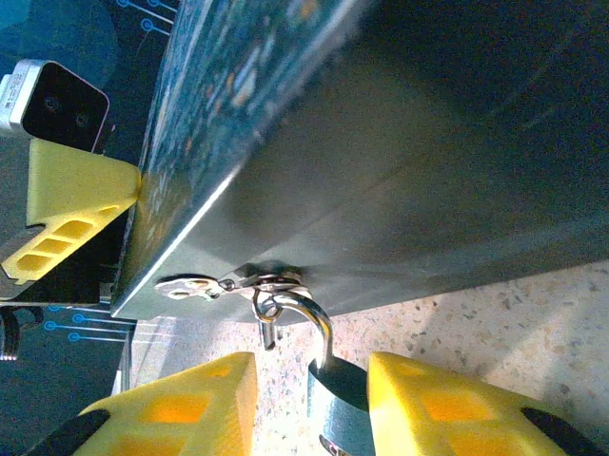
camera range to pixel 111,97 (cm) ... 57.7
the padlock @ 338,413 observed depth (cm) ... 9.6
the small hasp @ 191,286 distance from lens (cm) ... 8.9
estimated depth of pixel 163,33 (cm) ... 58.2
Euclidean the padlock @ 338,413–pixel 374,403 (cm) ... 1.6
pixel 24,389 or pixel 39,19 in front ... pixel 39,19
